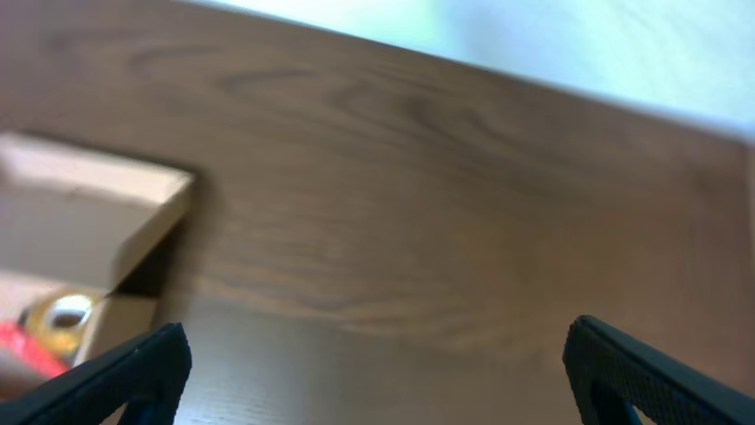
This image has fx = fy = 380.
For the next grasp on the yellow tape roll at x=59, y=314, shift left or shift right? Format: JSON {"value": "left"}
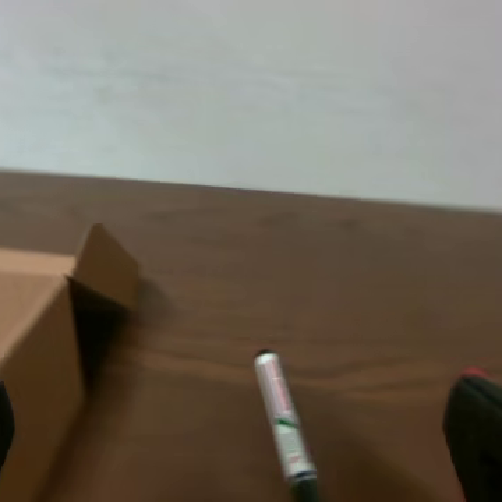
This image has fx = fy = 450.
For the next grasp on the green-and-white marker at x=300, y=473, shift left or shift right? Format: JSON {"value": "right"}
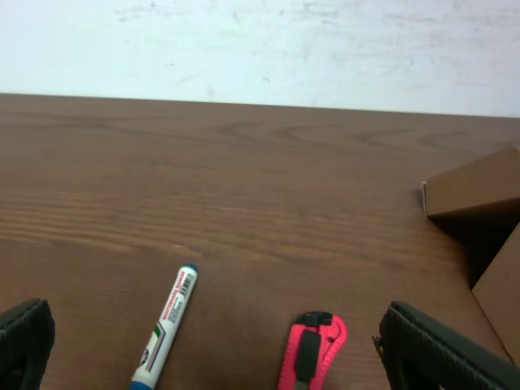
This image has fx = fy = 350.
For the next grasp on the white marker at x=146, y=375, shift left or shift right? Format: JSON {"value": "left"}
